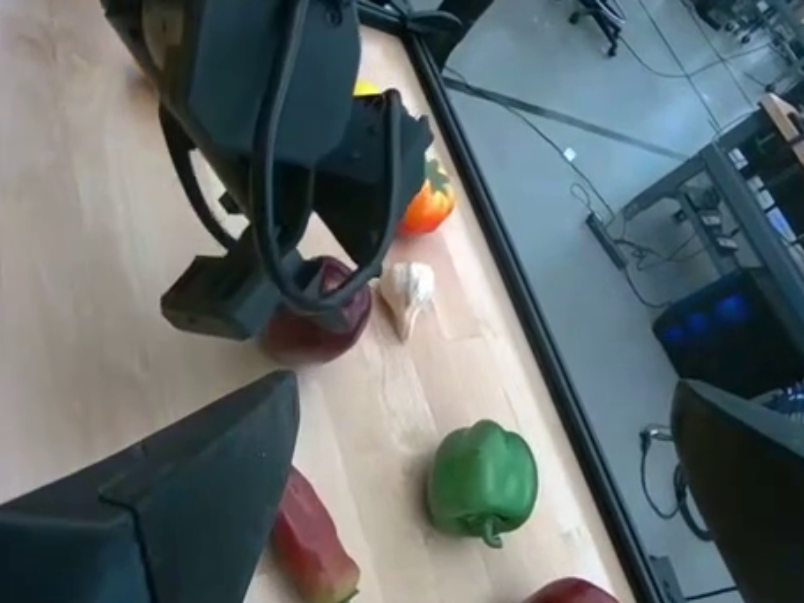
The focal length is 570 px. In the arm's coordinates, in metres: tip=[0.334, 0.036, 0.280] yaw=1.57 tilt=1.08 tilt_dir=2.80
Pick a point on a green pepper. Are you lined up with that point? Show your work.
Green pepper: pixel (483, 466)
Spot straight below the gripper: (177, 595)
Error right in the picture ≈ 0.176 m
Error up in the picture ≈ 0.090 m
Picture right, in the arm's axes = (cos(yaw), sin(yaw)) = (cos(1.57), sin(1.57)) = (0.001, 1.000)
Picture up, in the arm's axes = (-sin(yaw), cos(yaw)) = (-1.000, 0.001)
Move = error right · picture right + error up · picture up = 0.176 · (0.001, 1.000) + 0.090 · (-1.000, 0.001) = (-0.090, 0.176) m
Goal = tip + move = (0.334, 0.036) + (-0.090, 0.176) = (0.244, 0.212) m
Length of the move = √((-0.090)² + 0.176²) = 0.198 m
Lined up (within 0.02 m)? 0.198 ≥ 0.02, so no
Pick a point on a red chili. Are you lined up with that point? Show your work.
Red chili: pixel (320, 566)
Spot straight below the gripper: (177, 595)
Error right in the picture ≈ 0.071 m
Error up in the picture ≈ 0.017 m
Picture right, in the arm's axes = (cos(yaw), sin(yaw)) = (cos(1.57), sin(1.57)) = (0.001, 1.000)
Picture up, in the arm's axes = (-sin(yaw), cos(yaw)) = (-1.000, 0.001)
Move = error right · picture right + error up · picture up = 0.071 · (0.001, 1.000) + 0.017 · (-1.000, 0.001) = (-0.017, 0.071) m
Goal = tip + move = (0.334, 0.036) + (-0.017, 0.071) = (0.317, 0.107) m
Length of the move = √((-0.017)² + 0.071²) = 0.073 m
Lined up (within 0.02 m)? 0.073 ≥ 0.02, so no
